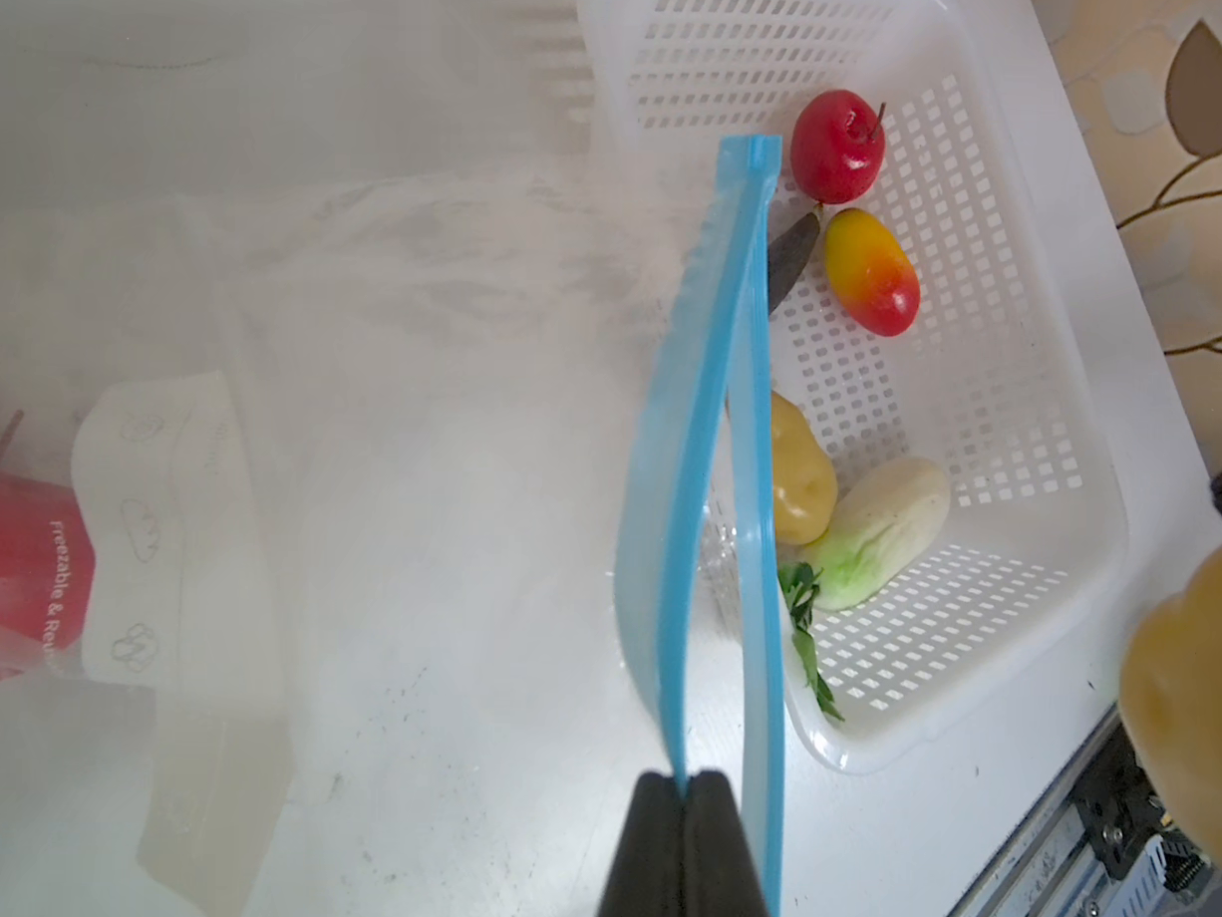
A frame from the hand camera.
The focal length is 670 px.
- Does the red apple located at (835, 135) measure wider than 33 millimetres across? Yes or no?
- yes
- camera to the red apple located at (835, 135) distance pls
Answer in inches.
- Approximately 15.9 inches.
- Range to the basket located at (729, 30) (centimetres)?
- Depth: 34.4 centimetres.
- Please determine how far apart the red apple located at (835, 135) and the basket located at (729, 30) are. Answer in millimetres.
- Close to 94 millimetres.
